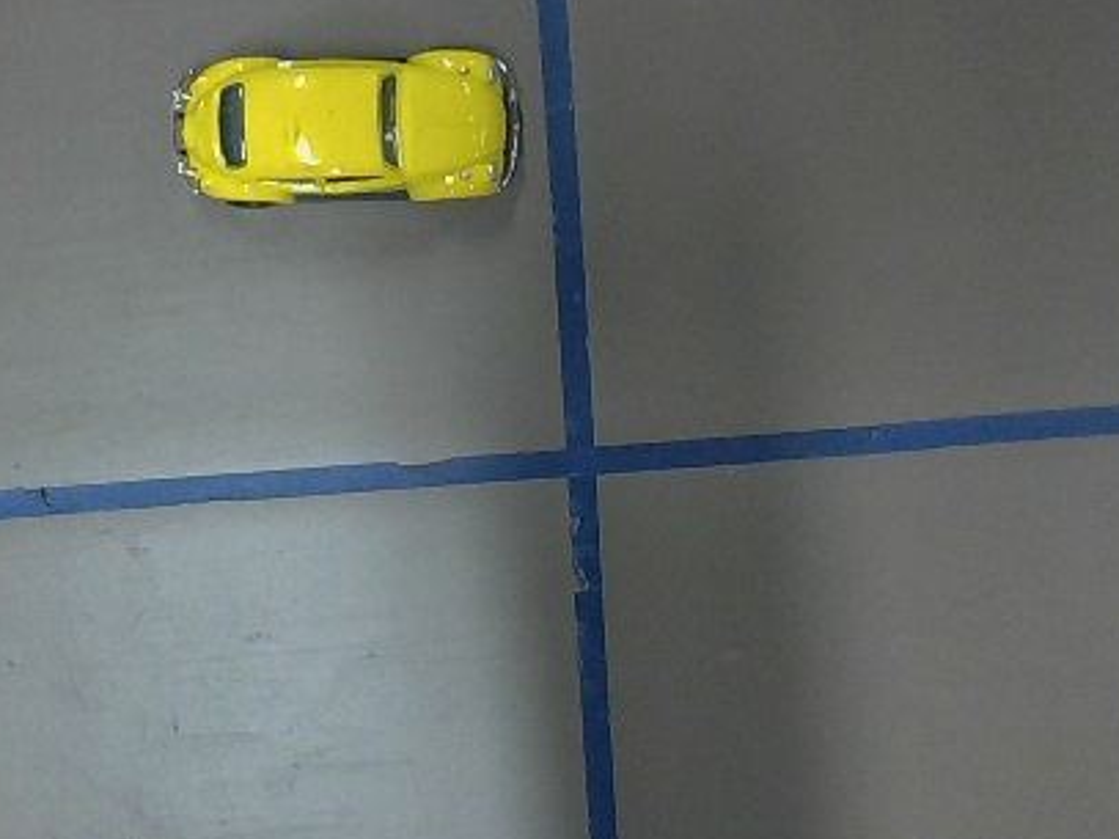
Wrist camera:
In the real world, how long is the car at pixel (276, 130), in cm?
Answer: about 11.4 centimeters
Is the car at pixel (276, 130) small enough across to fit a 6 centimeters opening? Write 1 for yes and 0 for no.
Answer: 1
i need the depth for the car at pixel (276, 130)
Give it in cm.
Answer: about 40.2 centimeters
